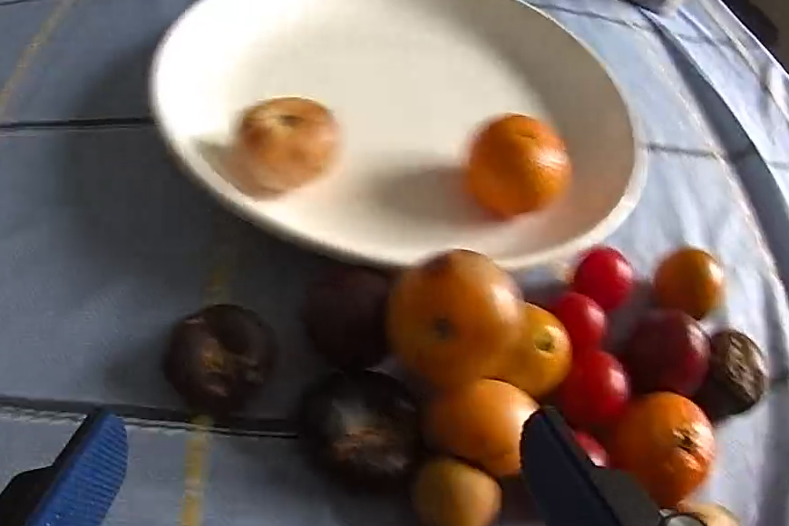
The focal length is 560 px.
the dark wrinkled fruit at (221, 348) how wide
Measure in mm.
40
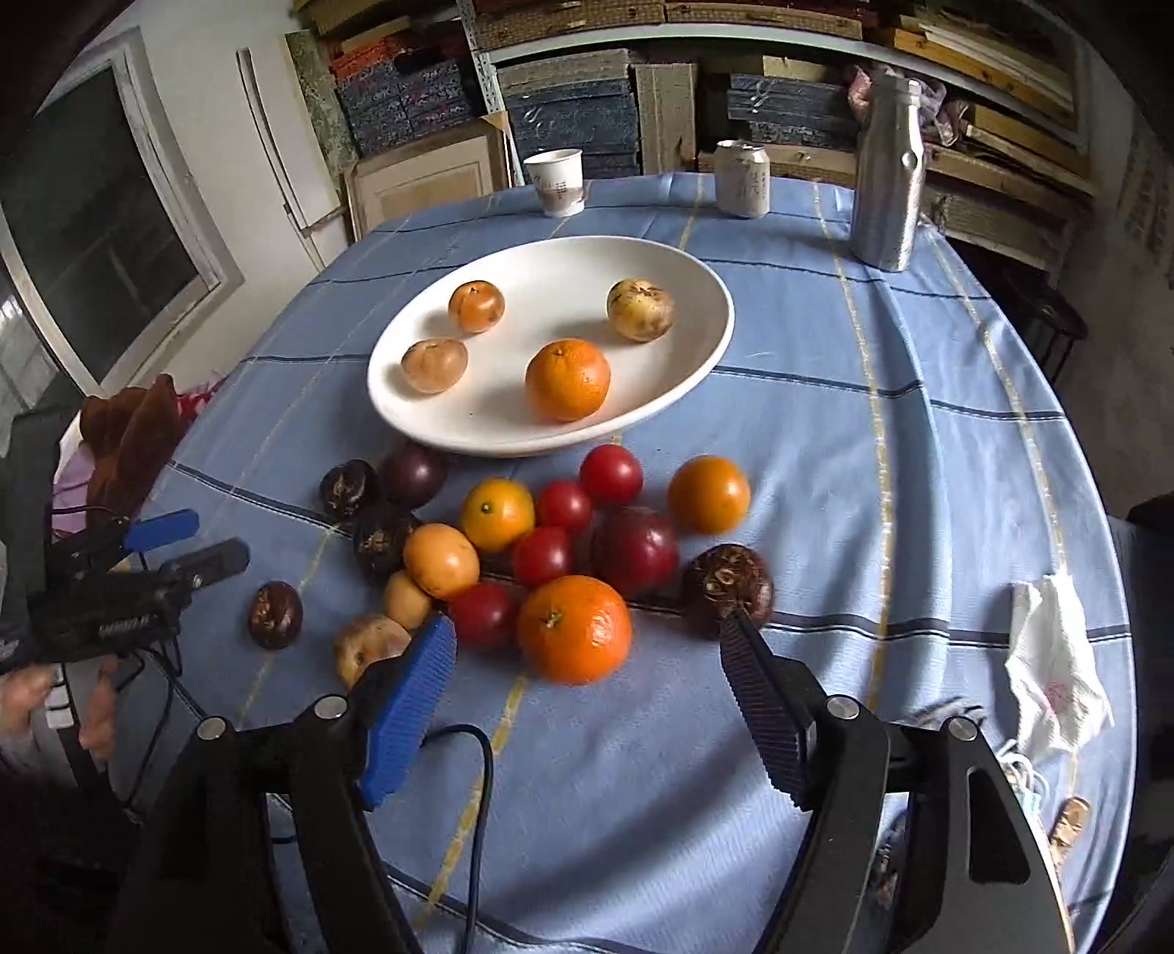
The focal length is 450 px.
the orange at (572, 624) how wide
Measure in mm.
44
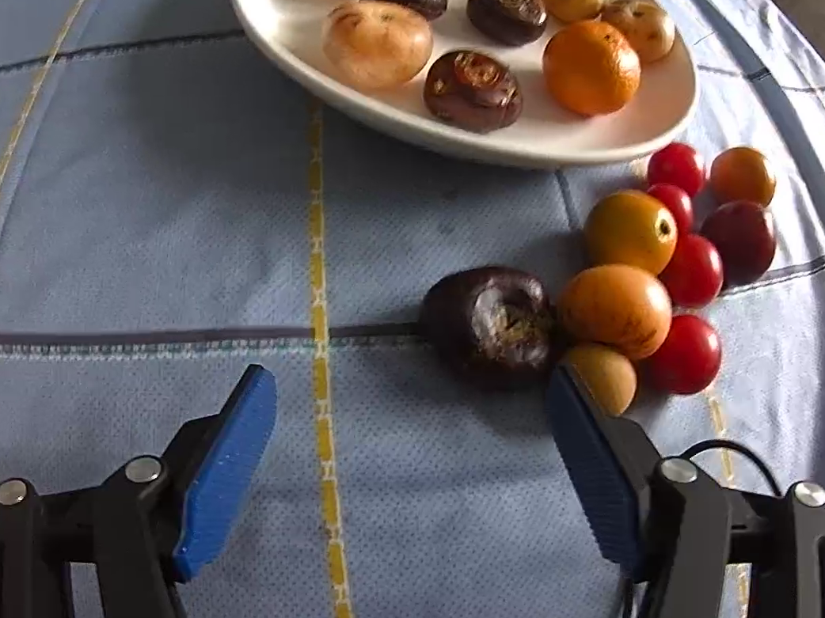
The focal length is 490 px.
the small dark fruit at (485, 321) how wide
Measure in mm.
45
